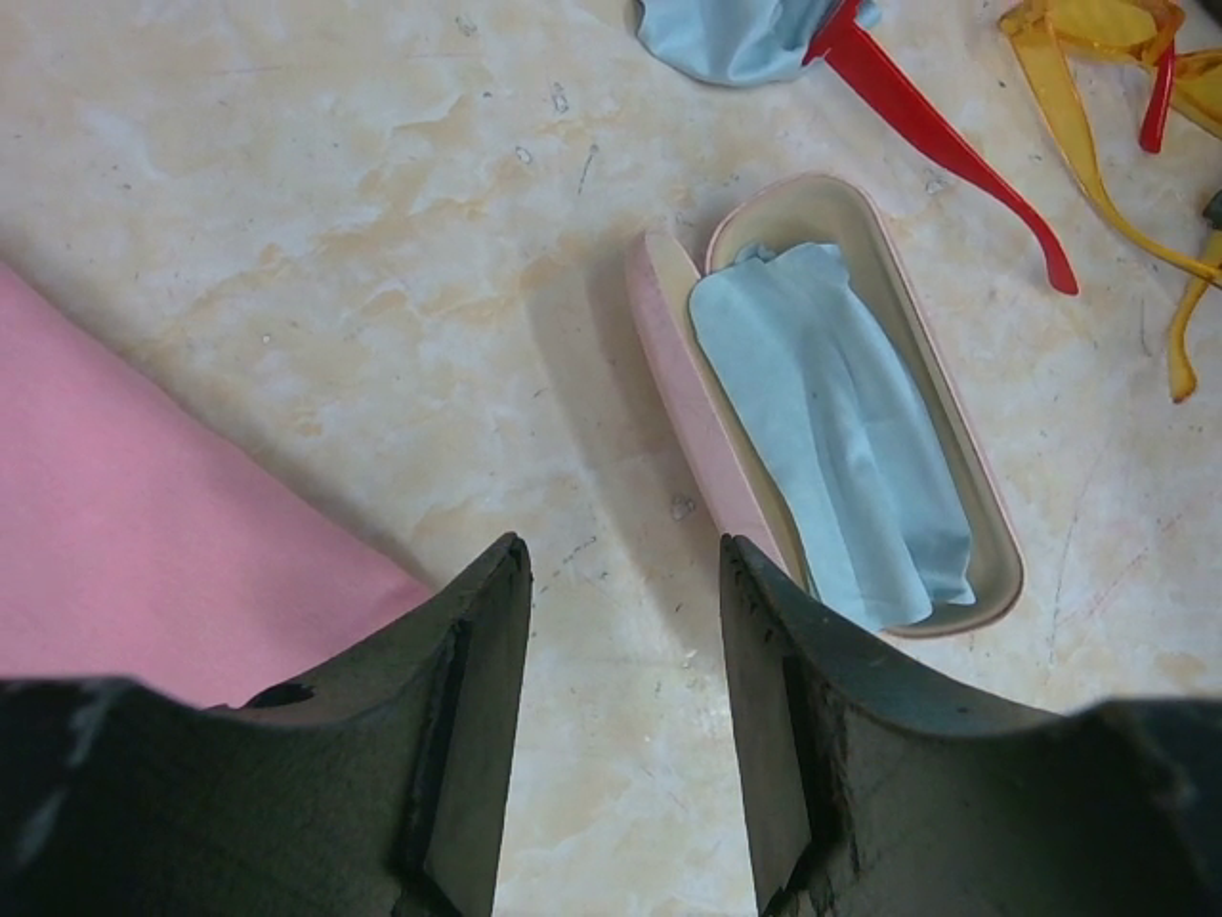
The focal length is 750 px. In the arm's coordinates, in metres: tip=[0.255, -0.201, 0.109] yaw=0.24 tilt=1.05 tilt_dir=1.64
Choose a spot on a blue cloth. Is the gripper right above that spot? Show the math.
Blue cloth: at (728, 42)
Going straight down, the gripper lands at: (543, 562)
Offset right in the picture ~ 0.060 m
Offset up in the picture ~ 0.184 m
Picture right, in the arm's axes = (cos(yaw), sin(yaw)) = (cos(0.24), sin(0.24)) = (0.971, 0.238)
Picture up, in the arm's axes = (-sin(yaw), cos(yaw)) = (-0.238, 0.971)
Move = offset right * picture right + offset up * picture up = 0.060 * (0.971, 0.238) + 0.184 * (-0.238, 0.971) = (0.014, 0.193) m
Target = tip + move = (0.255, -0.201) + (0.014, 0.193) = (0.269, -0.008) m
Distance to move = sqrt(0.014**2 + 0.193**2) = 0.194 m
Lined up (within 0.02 m)? 0.194 >= 0.02, so no
